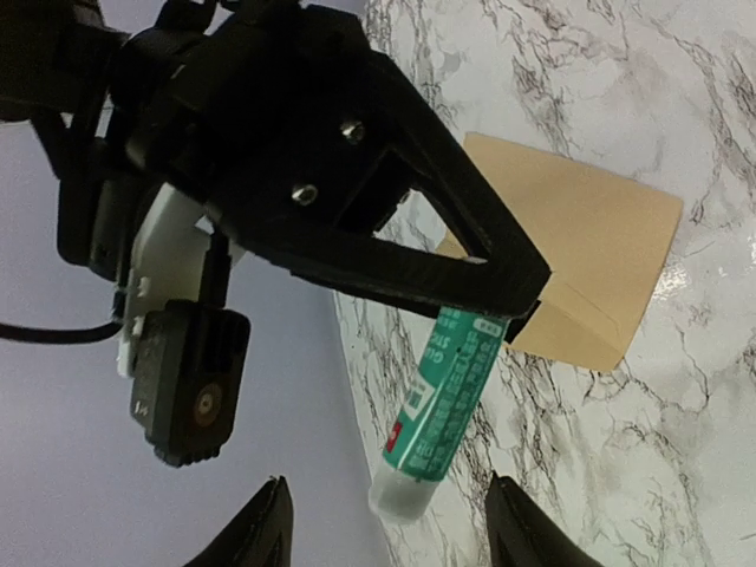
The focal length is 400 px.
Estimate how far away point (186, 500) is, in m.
0.522
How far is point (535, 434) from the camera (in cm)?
31.6
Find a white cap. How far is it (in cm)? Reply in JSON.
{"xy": [399, 496], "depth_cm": 9.8}
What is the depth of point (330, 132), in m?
0.097
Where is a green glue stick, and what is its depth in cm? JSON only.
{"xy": [466, 341], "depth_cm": 9.9}
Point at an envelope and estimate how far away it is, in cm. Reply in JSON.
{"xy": [603, 227], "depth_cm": 24.7}
